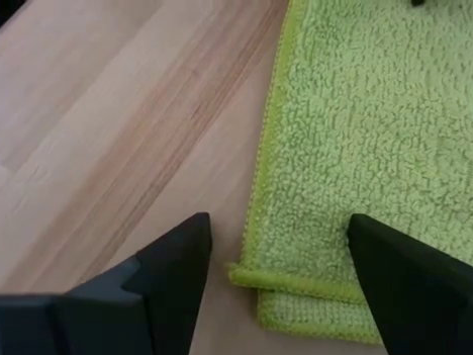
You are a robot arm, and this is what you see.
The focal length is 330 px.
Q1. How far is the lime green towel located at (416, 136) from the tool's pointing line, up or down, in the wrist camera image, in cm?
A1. up by 3

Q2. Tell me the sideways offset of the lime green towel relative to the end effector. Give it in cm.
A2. right by 5

